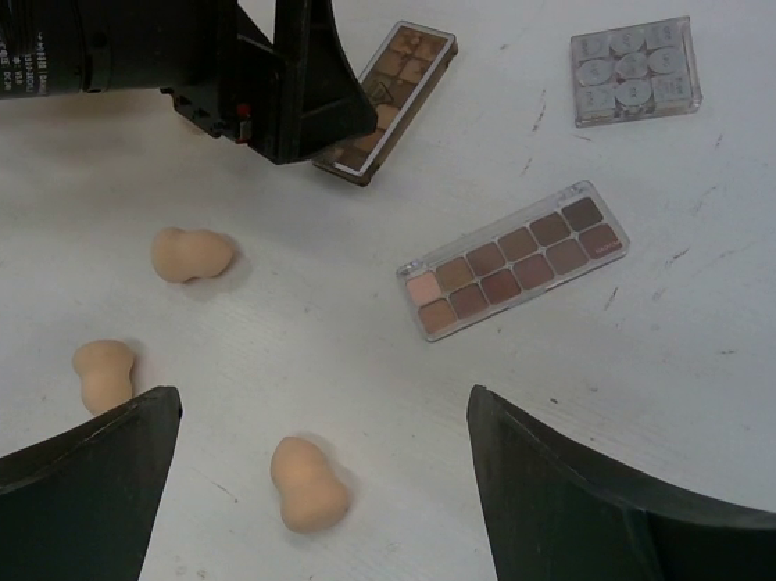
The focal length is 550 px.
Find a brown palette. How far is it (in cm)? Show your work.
Pixel: (388, 99)
Edge pixels: (334, 175), (431, 30)
Size in pixels = √((431 − 334)² + (175 − 30)²) = 174 px
Physical size ≈ 13.1 cm
Distance from the camera = focal length × physical size ÷ size in pixels = 550 × 13.1 ÷ 174 = 41.4 cm
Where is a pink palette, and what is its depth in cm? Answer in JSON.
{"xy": [512, 261], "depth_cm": 33.2}
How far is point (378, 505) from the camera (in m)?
0.316
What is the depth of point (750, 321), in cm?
28.8
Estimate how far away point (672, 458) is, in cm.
27.9
